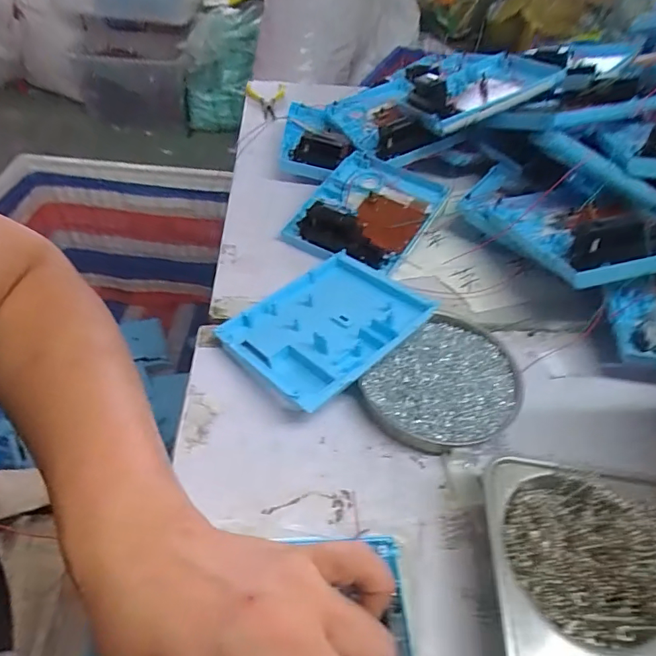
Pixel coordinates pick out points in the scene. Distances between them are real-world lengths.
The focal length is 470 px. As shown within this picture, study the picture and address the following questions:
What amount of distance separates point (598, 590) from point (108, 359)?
12.50 inches

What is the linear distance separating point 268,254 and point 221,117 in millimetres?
1744

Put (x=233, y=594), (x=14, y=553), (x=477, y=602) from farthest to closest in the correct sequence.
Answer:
(x=14, y=553) → (x=477, y=602) → (x=233, y=594)

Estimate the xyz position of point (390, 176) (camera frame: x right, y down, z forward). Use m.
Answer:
(0.076, -0.184, 0.572)

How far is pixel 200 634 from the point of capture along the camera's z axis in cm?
17.3

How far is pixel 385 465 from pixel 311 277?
19.8cm

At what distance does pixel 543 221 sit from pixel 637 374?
175 millimetres

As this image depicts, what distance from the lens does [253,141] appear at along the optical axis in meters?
0.658

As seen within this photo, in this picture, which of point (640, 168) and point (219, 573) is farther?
point (640, 168)

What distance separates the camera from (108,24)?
2012mm

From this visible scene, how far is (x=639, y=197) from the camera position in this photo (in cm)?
45.9

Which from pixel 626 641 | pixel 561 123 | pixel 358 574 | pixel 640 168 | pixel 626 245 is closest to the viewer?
pixel 358 574

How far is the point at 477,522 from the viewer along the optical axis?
0.329 m

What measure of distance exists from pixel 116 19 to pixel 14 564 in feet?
7.635

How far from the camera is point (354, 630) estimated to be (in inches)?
7.48

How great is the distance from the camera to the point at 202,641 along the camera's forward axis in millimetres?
171

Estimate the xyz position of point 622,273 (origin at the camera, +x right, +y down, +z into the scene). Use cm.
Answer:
(24.8, -4.6, 39.4)

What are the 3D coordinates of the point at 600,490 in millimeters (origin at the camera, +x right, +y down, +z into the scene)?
(181, 108, 311)

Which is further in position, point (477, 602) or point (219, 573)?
point (477, 602)

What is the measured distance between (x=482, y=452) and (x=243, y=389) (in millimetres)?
197

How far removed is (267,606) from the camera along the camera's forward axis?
0.181 metres

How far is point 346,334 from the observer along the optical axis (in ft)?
1.349

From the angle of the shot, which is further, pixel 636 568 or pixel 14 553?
pixel 14 553
